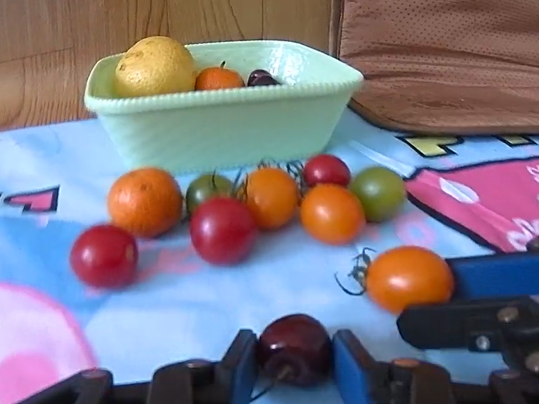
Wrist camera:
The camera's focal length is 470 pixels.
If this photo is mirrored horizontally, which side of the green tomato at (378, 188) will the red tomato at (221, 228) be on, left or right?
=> right
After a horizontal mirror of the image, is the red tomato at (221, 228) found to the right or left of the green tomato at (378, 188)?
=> right
